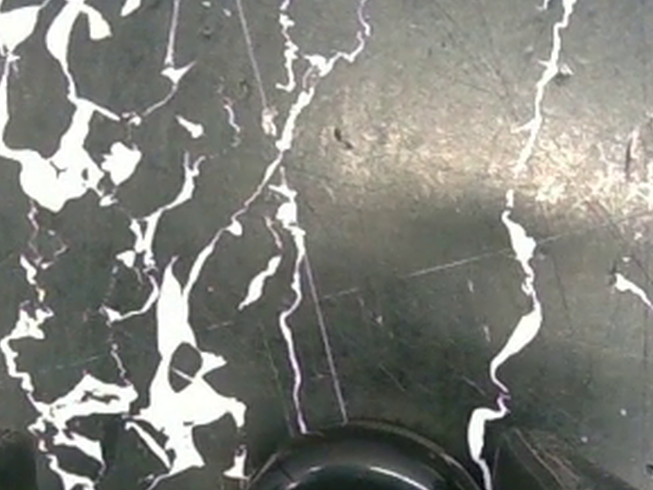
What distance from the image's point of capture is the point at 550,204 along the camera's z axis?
165 millimetres

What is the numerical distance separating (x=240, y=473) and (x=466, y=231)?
64mm

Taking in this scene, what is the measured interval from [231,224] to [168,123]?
2.3cm

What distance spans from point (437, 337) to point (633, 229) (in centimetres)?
4.1

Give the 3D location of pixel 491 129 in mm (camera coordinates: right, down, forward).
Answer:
(30, -21, 166)

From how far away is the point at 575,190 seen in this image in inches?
6.47

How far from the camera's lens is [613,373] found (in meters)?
0.164

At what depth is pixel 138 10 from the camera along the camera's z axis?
17.4cm

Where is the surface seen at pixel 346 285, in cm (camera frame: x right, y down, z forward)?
(0.4, 0.8, 16.9)

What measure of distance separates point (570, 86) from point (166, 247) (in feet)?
0.265

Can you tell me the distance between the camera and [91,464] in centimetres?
17.6

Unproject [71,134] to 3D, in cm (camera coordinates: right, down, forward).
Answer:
(-5.0, -2.1, 17.6)

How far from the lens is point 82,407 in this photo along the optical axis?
17.6cm

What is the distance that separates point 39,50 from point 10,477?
86mm

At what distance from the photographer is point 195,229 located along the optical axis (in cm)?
17.3

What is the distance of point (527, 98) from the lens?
0.165 m

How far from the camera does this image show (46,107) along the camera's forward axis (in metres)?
0.176

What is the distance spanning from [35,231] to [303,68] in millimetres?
62
